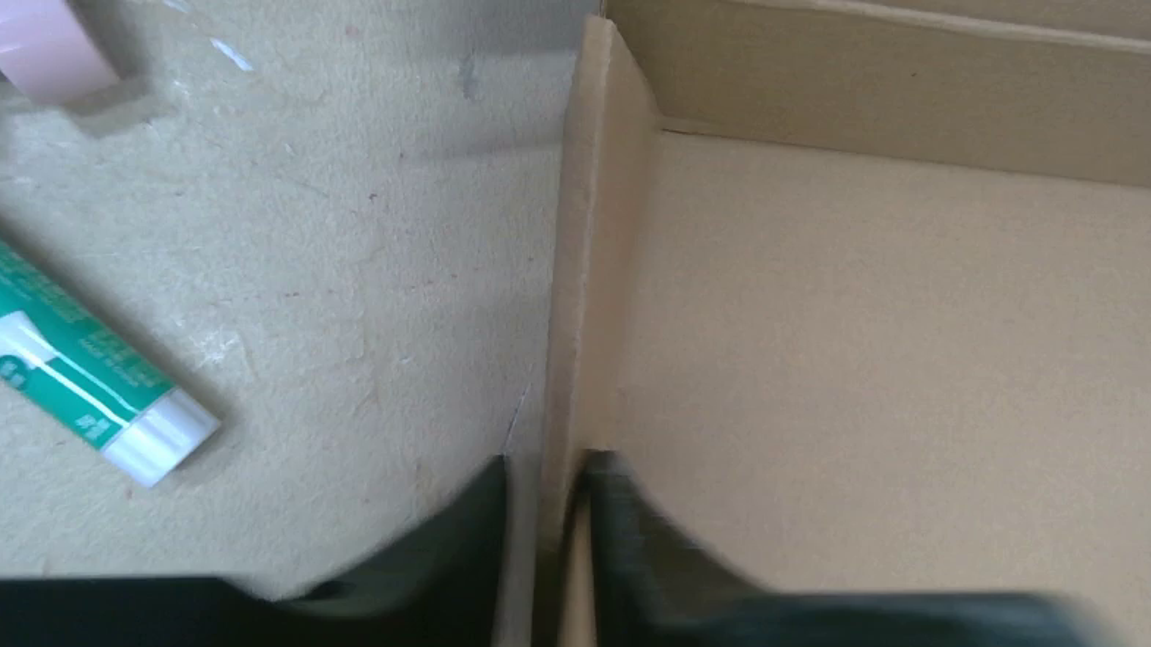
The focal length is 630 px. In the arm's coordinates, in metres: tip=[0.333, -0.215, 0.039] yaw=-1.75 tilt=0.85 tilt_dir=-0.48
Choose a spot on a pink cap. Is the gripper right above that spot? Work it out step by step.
Pink cap: at (30, 30)
Where the gripper would land: (557, 459)
Error right in the image ≈ -0.099 m
Error up in the image ≈ 0.083 m
Image right, in the arm's axes = (cos(yaw), sin(yaw)) = (cos(-1.75), sin(-1.75)) = (-0.178, -0.984)
Image up, in the arm's axes = (-sin(yaw), cos(yaw)) = (0.984, -0.178)
Move = error right · image right + error up · image up = -0.099 · (-0.178, -0.984) + 0.083 · (0.984, -0.178) = (0.099, 0.083) m
Goal = tip + move = (0.333, -0.215) + (0.099, 0.083) = (0.432, -0.132) m
Length of the move = √(0.099² + 0.083²) = 0.129 m
Lined up (within 0.02 m)? 0.129 ≥ 0.02, so no
